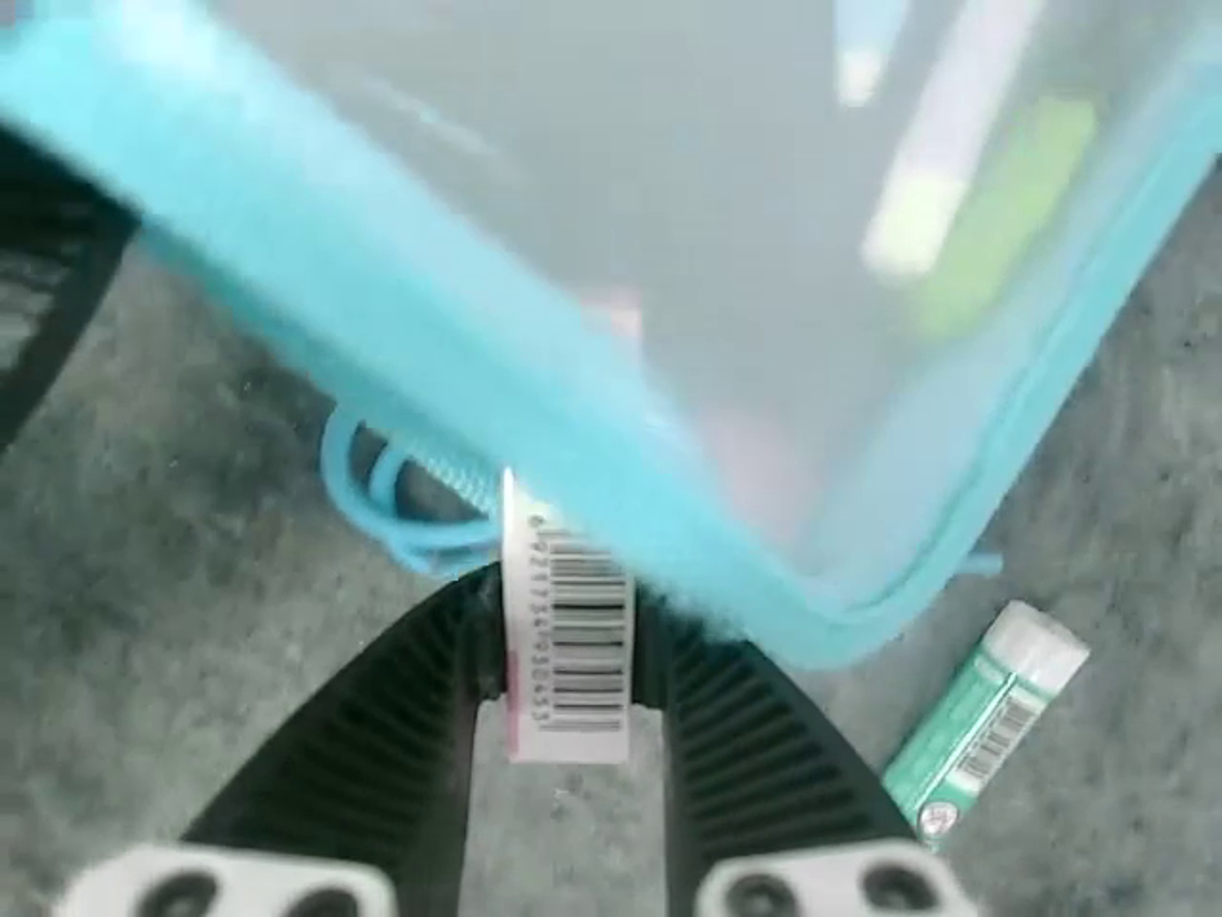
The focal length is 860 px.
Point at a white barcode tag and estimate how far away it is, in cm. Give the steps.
Pixel: (568, 667)
Edge pixels: (505, 618), (634, 618)
Size in the image = 634 - 505 = 129 px
Actual size ≈ 1.8 cm
Depth = focal length * actual size / size in the image = 860 * 1.8 / 129 = 12.0 cm
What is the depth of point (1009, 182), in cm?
17.7
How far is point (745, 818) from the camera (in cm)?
8.3
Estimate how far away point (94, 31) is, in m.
0.08
